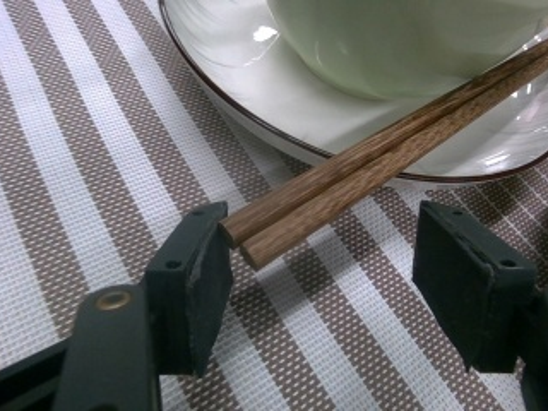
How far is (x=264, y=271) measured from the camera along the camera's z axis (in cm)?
12.5

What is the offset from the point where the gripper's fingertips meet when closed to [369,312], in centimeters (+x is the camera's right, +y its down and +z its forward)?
(1.8, 2.9, 1.0)

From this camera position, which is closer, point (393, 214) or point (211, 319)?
point (211, 319)

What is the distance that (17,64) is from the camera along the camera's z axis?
15.3cm

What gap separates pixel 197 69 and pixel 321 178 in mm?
58

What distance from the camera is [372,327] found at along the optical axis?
4.76 inches

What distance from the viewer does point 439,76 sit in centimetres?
12.5

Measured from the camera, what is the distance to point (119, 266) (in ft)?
0.39

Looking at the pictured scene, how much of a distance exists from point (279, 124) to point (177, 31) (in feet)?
0.17

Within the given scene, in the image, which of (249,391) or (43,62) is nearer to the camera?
(249,391)

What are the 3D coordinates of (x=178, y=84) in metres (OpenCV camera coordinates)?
(-0.041, -0.052, 0.161)

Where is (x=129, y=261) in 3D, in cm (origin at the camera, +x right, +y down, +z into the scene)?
(-4.6, 1.8, 12.0)

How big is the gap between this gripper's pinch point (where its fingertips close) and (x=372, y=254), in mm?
33

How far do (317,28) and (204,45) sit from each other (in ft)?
0.18

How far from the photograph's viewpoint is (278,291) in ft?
0.40

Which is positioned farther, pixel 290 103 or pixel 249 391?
pixel 290 103

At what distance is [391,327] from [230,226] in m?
0.07

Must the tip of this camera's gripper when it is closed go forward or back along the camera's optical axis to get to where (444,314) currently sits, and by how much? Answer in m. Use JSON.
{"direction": "back", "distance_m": 0.028}

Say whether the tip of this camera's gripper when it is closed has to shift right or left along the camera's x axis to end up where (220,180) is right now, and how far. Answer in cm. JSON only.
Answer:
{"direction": "left", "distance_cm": 3.4}

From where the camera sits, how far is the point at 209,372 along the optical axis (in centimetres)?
10.7

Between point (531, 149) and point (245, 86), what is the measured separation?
0.12 meters

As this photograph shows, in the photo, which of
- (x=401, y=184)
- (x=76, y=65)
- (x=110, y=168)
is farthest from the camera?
(x=76, y=65)

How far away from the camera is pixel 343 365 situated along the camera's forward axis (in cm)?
11.4

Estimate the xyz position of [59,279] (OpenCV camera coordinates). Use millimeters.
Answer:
(-65, 22, 114)

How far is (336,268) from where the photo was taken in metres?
0.13

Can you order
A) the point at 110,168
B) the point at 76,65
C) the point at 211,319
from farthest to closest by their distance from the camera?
the point at 76,65, the point at 110,168, the point at 211,319

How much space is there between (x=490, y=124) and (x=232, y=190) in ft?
0.39
